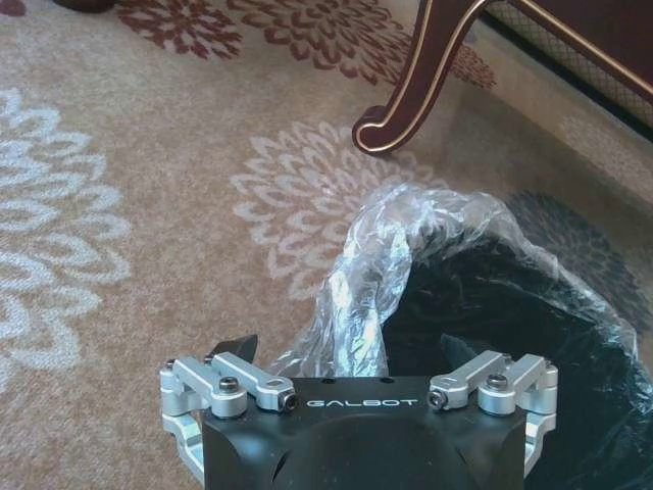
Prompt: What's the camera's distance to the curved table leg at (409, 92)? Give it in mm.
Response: Roughly 638 millimeters from the viewpoint.

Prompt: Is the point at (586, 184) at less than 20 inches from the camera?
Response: No

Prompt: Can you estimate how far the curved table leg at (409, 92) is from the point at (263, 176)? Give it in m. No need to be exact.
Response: 0.27 meters

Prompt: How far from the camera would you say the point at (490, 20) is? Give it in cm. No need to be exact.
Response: It's roughly 157 centimeters from the lens.

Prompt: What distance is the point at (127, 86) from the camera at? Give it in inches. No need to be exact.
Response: That's 23 inches.

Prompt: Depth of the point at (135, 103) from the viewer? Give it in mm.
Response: That's 564 millimeters.

